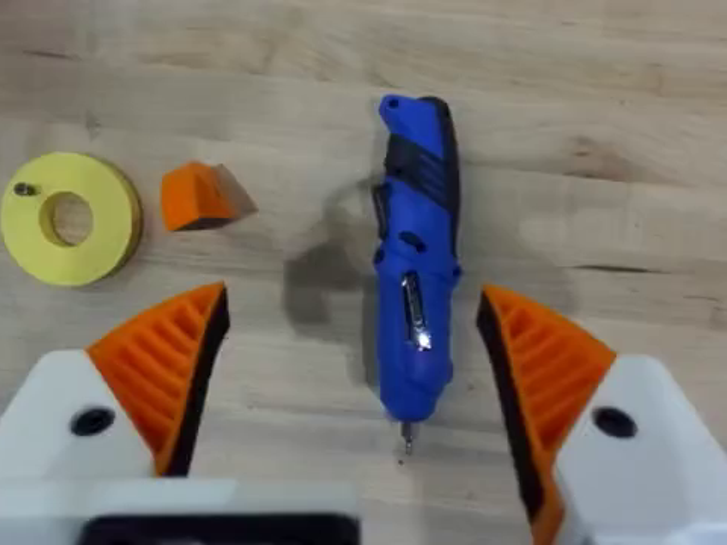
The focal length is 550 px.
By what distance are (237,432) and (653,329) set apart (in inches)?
11.77

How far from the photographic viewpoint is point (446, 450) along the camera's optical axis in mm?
397

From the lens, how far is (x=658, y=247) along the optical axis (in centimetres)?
38.5

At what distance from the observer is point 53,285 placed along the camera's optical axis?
380 millimetres

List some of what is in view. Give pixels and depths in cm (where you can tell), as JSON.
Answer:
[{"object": "screwdriver", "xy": [415, 258], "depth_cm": 34.2}, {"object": "yellow ring", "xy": [71, 215]}]

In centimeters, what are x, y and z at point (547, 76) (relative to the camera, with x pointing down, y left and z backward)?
(-13.1, -12.2, -37.2)

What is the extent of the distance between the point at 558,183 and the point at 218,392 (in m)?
0.275

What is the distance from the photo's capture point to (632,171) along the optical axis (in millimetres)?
380

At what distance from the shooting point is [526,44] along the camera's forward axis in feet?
1.214

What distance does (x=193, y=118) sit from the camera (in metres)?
0.370

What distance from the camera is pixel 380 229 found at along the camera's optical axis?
35.3cm

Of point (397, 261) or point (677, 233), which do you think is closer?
point (397, 261)

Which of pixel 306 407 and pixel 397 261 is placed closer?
pixel 397 261

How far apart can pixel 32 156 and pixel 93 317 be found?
118mm

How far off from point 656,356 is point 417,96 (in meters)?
0.243

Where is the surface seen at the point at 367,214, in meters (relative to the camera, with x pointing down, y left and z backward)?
(-0.040, -0.002, -0.379)

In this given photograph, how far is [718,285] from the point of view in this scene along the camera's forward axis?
1.275 ft

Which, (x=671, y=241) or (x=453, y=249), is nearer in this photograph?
(x=453, y=249)
